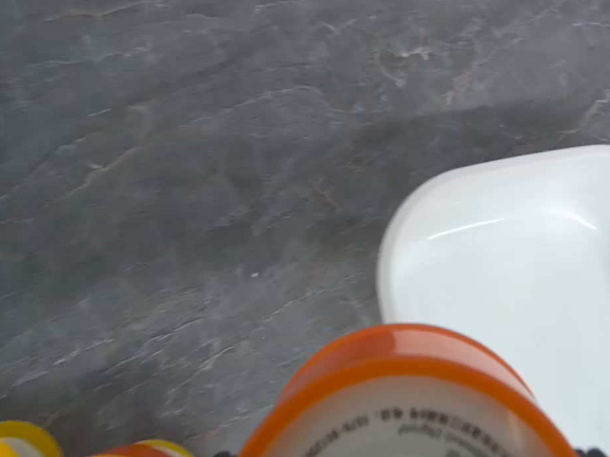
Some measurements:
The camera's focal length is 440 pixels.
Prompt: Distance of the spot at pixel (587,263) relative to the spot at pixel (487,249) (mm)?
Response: The actual distance between the spot at pixel (487,249) and the spot at pixel (587,263) is close to 62 millimeters.

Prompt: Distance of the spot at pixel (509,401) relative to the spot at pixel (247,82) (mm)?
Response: The actual distance between the spot at pixel (247,82) and the spot at pixel (509,401) is close to 251 millimeters.

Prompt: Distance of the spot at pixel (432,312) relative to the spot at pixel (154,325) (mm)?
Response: The actual distance between the spot at pixel (154,325) and the spot at pixel (432,312) is close to 151 millimeters.

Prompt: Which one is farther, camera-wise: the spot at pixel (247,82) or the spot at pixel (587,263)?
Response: Ranking the spot at pixel (247,82) and the spot at pixel (587,263) by depth, the farther comes out as the spot at pixel (247,82).

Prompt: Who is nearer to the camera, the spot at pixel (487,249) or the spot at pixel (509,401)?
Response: In this photo, of the spot at pixel (487,249) and the spot at pixel (509,401), the one closer to the camera is the spot at pixel (509,401).

